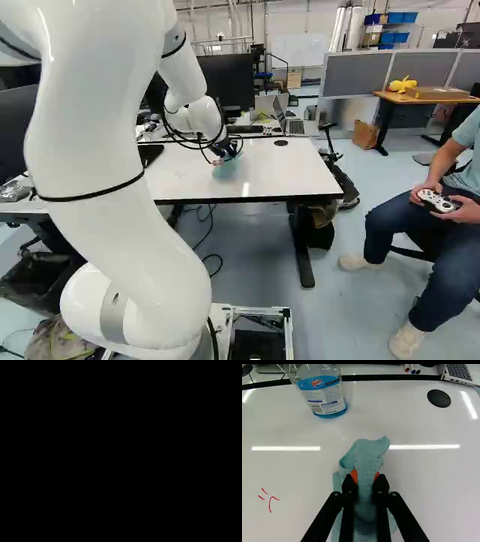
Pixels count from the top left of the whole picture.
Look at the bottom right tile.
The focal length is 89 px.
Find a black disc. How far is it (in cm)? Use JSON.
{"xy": [439, 398], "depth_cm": 32.1}
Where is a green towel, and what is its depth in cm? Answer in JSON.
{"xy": [365, 455], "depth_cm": 13.8}
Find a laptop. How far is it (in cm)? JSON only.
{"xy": [461, 372], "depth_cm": 34.2}
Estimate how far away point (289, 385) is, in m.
0.332
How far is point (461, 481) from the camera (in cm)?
23.6
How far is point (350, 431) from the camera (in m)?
0.277
